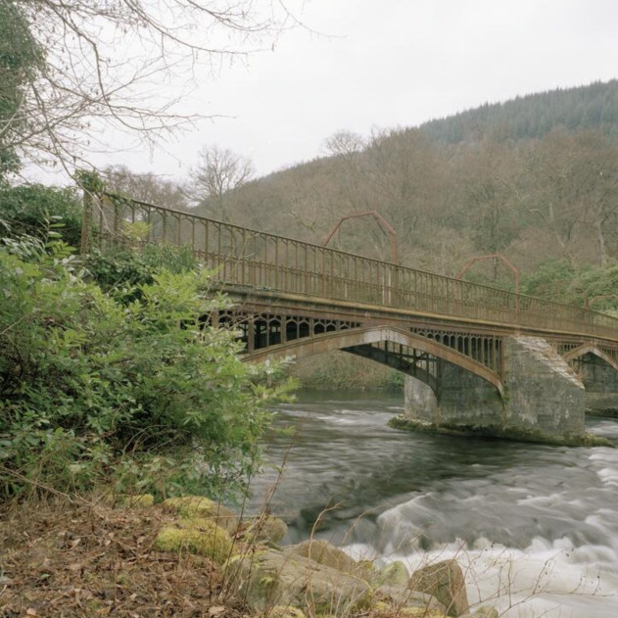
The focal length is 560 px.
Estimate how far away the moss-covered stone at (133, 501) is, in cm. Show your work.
Edges: (116, 502), (154, 500)
Real size ≈ 27.3 cm
Apparent size = √((154 - 116)² + (502 - 500)²) = 38 px
Distance = focal length × real size / apparent size = 560 × 27.3 / 38 = 402.3 cm
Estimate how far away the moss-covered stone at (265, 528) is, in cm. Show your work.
Edges: (245, 526), (287, 531)
Real size ≈ 35.1 cm
Apparent size = √((287 - 245)² + (531 - 526)²) = 42 px
Distance = focal length × real size / apparent size = 560 × 35.1 / 42 = 468.0 cm
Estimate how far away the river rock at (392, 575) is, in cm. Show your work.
Edges: (375, 574), (409, 574)
Real size ≈ 26.6 cm
Apparent size = 409 - 375 = 34 px
Distance = focal length × real size / apparent size = 560 × 26.6 / 34 = 438.1 cm
